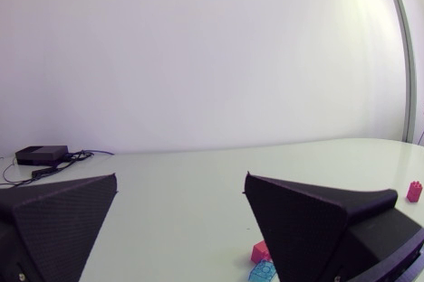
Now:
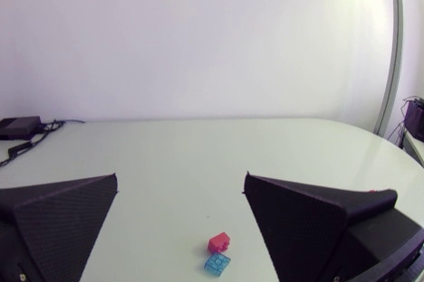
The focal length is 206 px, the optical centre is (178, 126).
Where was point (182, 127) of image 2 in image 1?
[213, 156]
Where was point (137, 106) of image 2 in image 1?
[167, 137]
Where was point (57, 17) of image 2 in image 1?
[88, 49]
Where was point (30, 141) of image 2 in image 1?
[55, 167]
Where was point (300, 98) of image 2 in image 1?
[327, 119]
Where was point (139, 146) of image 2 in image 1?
[170, 172]
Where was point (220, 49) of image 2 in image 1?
[245, 76]
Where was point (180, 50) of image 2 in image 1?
[207, 79]
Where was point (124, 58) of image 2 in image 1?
[153, 89]
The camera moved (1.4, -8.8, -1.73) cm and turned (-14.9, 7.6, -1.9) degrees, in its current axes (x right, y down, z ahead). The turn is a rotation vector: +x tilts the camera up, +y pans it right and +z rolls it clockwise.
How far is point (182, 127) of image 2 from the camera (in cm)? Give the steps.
Match in image 1: (213, 156)
Lens distortion: small
Without the rotation = (213, 156) rotated by (14.9, -7.6, 1.9) degrees = (185, 103)
Shift in y = 103 - 127 = -24 px
Pixels from centre = 103 - 126 = -23 px
Depth = (focal length × move down - pixels from centre × move ahead) / shift = (206 × (-8.8) - (-23) × (-1.73)) / (-24) = (-1812.8 - 39.79) / (-24) = -1852.59 / (-24) = 77.2 cm
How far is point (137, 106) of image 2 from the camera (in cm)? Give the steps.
Match in image 1: (167, 137)
Lens distortion: small
Without the rotation = (167, 137) rotated by (14.9, -7.6, 1.9) degrees = (139, 82)
Shift in y = 82 - 106 = -24 px
Pixels from centre = 82 - 126 = -44 px
Depth = (focal length × move down - pixels from centre × move ahead) / shift = (206 × (-8.8) - (-44) × (-1.73)) / (-24) = (-1812.8 - 76.12) / (-24) = -1888.92 / (-24) = 78.7 cm
